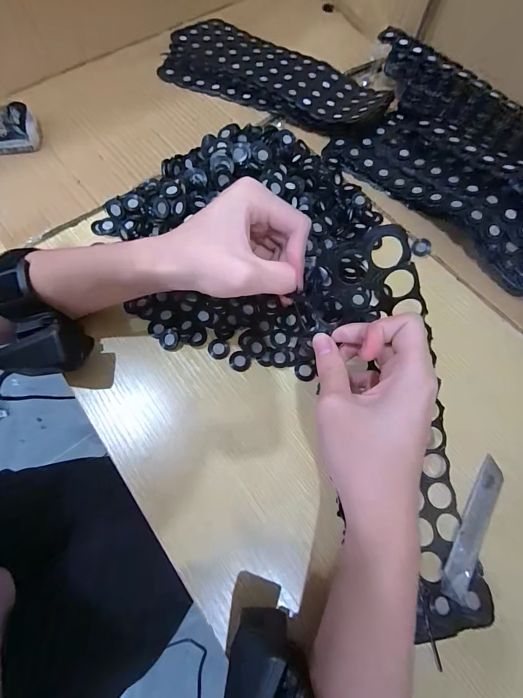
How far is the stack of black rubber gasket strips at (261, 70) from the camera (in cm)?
41.0
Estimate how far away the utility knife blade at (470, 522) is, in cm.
23.7
